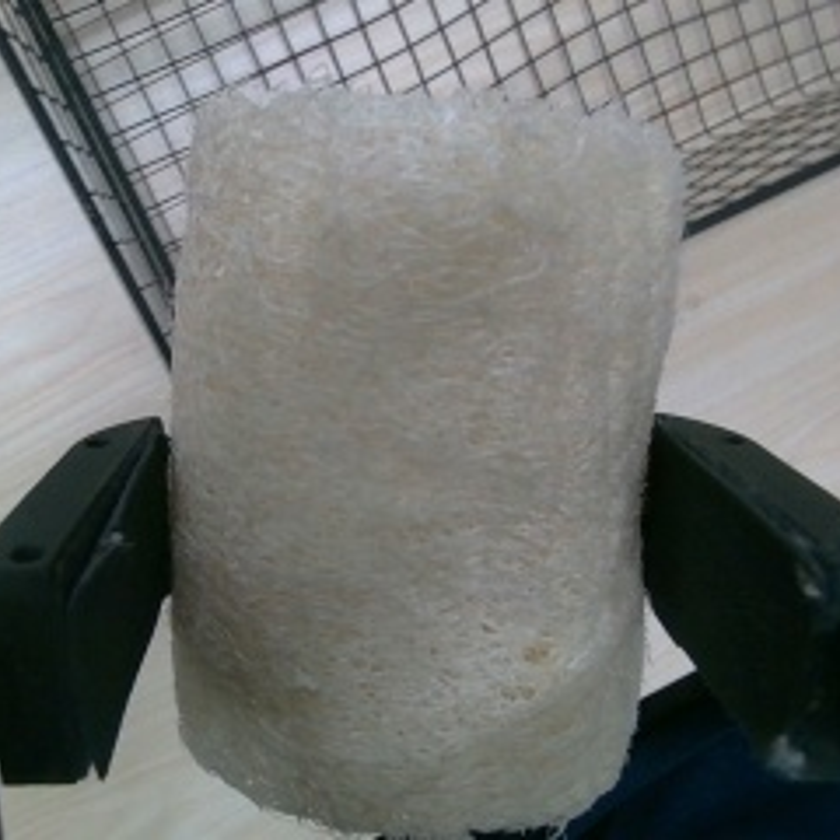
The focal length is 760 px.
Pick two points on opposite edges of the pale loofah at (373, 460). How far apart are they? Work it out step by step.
Physical size ≈ 5.2 cm
Endpoints: (174, 443), (641, 485)
Size in pixels = √((641 − 174)² + (485 − 443)²) = 469 px
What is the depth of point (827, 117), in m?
0.267
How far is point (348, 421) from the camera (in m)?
0.076
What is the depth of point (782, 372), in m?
0.308
